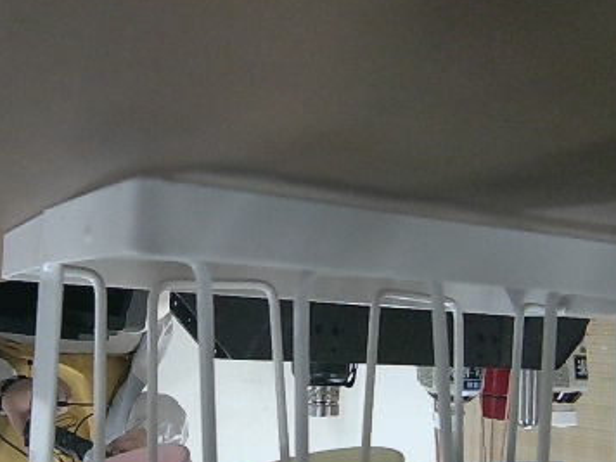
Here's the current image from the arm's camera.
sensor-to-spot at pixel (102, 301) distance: 0.235 m
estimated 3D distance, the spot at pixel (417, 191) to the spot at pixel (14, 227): 0.128 m
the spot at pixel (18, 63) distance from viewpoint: 0.090 m
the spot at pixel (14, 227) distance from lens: 0.229 m
